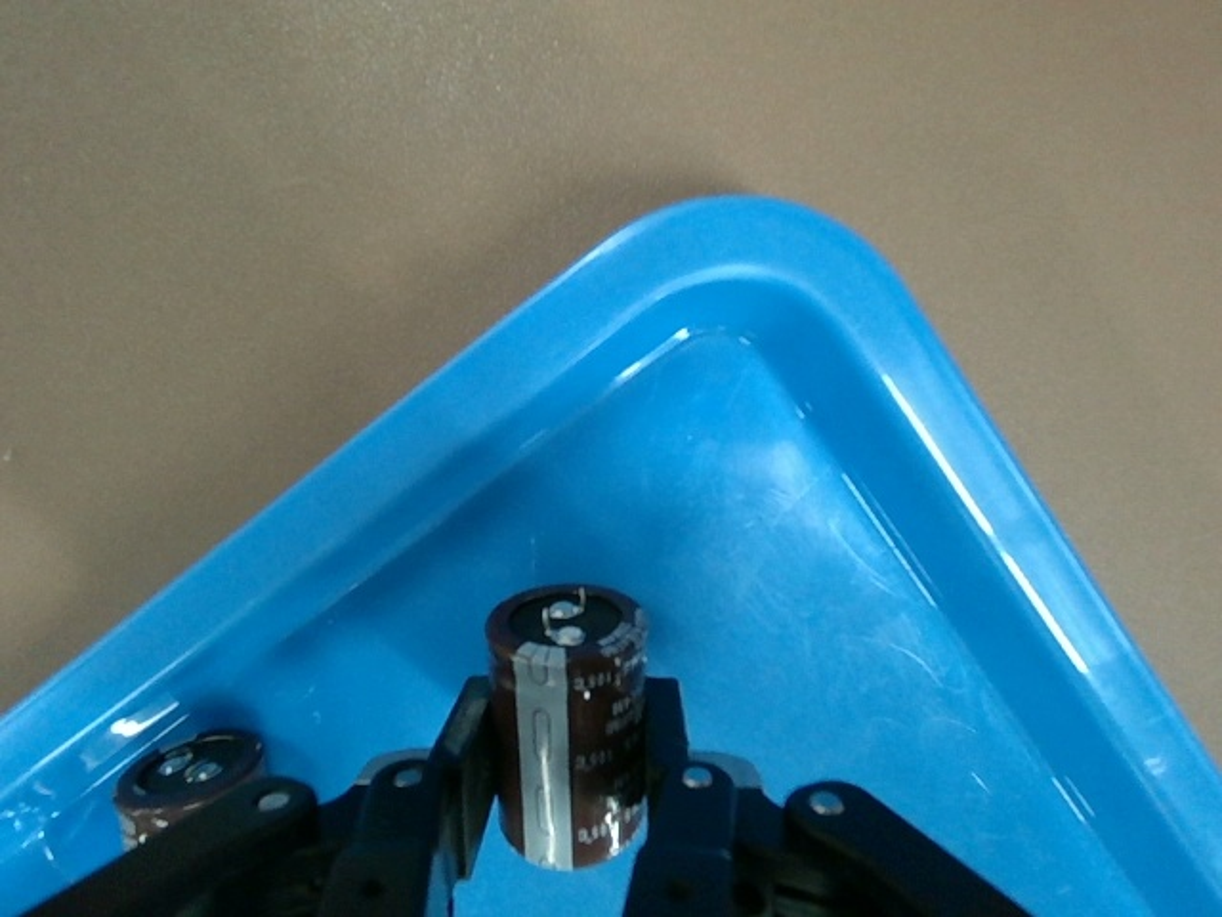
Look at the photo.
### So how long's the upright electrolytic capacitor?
That's around 2.1 inches.

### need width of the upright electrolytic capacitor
That'd be about 1.1 inches.

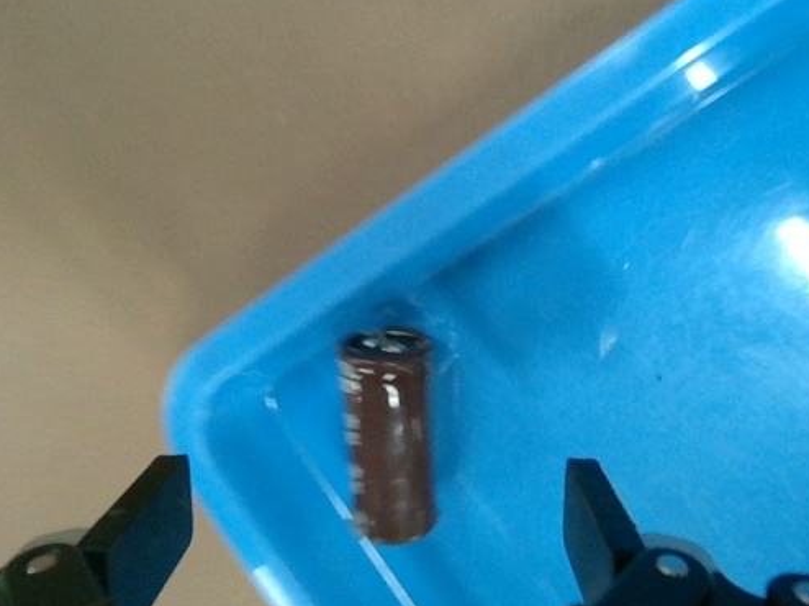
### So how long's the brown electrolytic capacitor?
That's around 2.5 inches.

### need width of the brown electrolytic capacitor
That'd be about 1.0 inches.

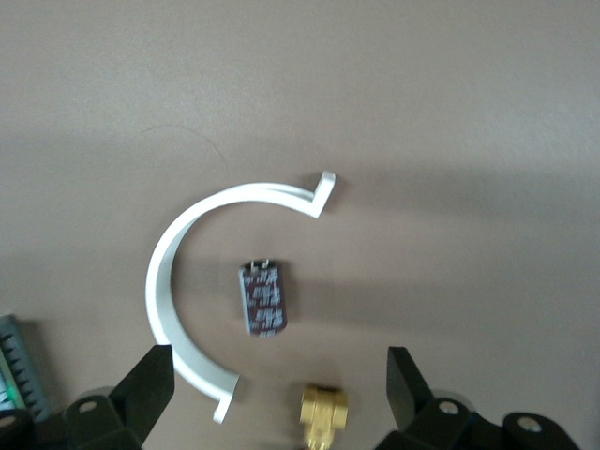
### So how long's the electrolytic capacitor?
That's around 2.1 inches.

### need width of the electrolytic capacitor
That'd be about 1.1 inches.

